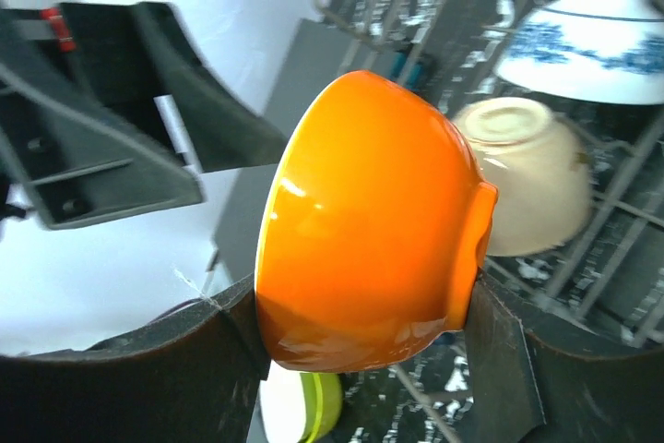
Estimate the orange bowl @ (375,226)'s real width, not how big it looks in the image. It's about 6.5 cm across.
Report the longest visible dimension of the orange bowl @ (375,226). Around 9.3 cm long.
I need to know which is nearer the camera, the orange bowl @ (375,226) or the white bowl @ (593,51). The orange bowl sits closer.
